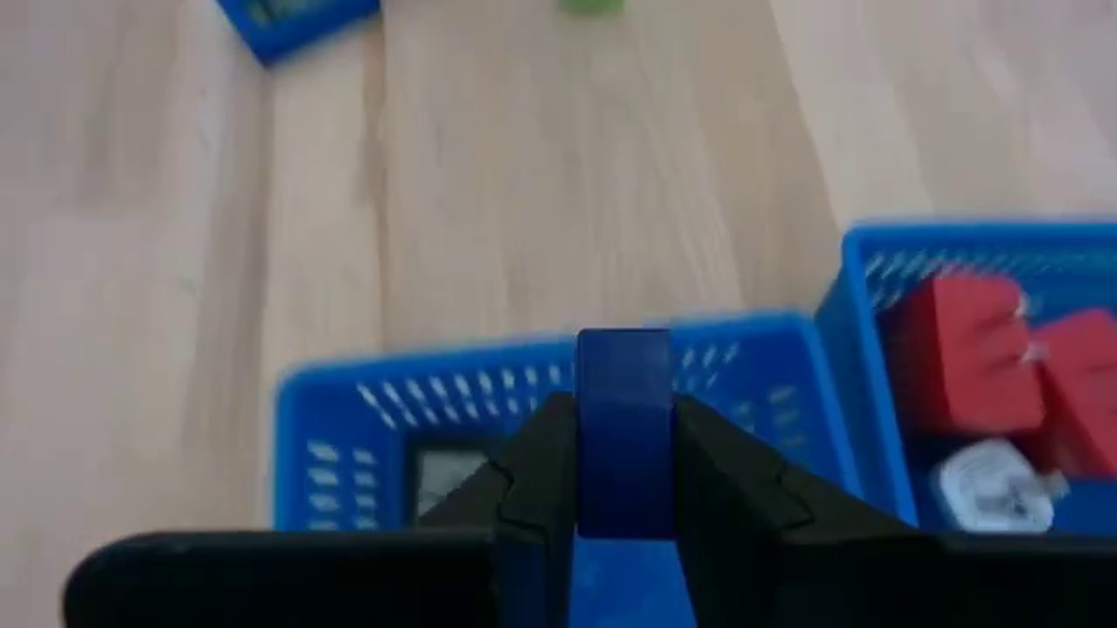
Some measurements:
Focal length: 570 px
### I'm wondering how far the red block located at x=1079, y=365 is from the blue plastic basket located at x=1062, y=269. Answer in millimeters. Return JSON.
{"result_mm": 54}

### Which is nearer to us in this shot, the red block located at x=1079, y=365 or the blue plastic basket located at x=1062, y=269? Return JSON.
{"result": "red block"}

